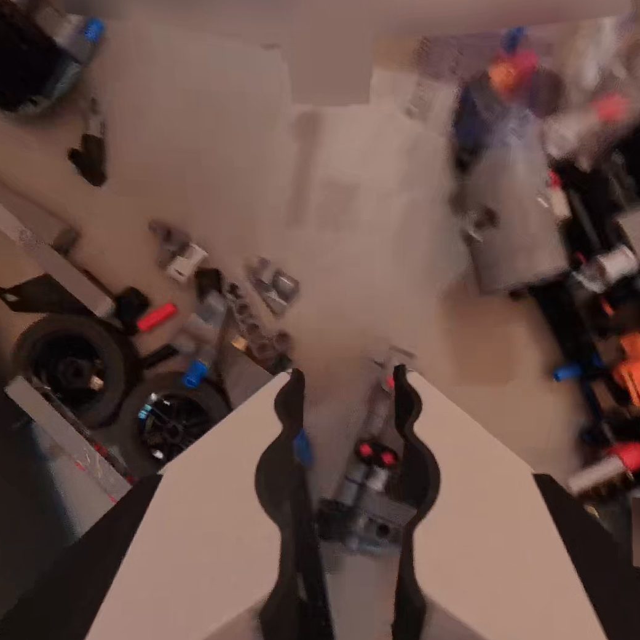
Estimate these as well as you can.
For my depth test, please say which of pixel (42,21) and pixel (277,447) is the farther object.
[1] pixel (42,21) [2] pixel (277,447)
1
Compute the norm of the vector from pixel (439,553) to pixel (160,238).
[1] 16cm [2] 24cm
1
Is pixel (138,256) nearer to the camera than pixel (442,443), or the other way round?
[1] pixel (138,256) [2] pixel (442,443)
2
